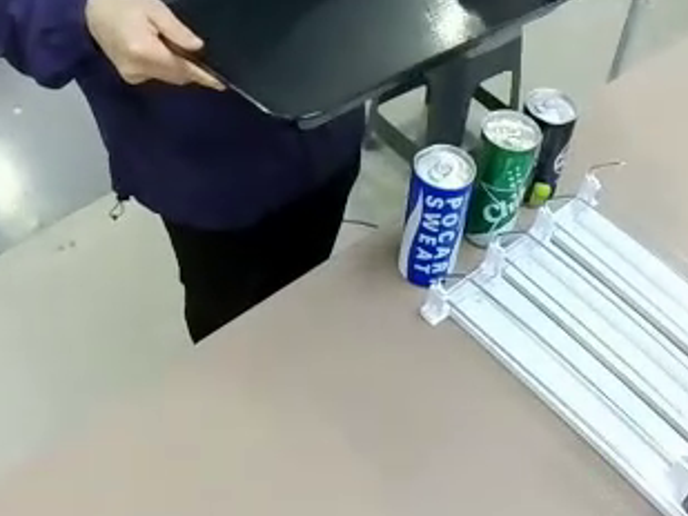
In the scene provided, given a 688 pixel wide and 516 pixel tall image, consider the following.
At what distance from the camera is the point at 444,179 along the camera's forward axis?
655 millimetres

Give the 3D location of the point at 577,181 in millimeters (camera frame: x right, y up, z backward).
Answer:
(250, 85, -842)

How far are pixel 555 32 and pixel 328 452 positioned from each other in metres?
2.254

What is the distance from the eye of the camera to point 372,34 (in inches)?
26.94

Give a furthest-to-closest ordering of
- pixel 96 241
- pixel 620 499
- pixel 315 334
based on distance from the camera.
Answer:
pixel 96 241 → pixel 315 334 → pixel 620 499

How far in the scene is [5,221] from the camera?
1917 millimetres

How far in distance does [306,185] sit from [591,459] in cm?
47.9

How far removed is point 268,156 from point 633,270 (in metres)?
0.402

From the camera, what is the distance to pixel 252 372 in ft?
2.208

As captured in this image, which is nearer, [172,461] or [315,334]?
[172,461]

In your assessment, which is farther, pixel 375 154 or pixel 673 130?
pixel 375 154

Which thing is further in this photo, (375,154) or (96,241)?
(375,154)

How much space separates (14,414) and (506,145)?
1.290 metres

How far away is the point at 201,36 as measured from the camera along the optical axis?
66.3 centimetres

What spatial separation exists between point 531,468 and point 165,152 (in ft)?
1.607

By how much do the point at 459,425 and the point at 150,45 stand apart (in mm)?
397

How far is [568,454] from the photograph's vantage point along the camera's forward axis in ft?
2.094

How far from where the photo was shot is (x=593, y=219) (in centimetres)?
80.3

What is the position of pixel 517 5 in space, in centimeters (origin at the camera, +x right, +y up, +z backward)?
(16.8, 24.6, -74.6)

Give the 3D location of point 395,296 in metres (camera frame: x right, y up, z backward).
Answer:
(0.046, -0.035, -0.731)

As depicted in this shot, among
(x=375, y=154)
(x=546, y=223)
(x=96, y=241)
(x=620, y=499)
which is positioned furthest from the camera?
(x=375, y=154)

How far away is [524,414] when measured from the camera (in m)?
0.660

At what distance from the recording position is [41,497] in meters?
0.590
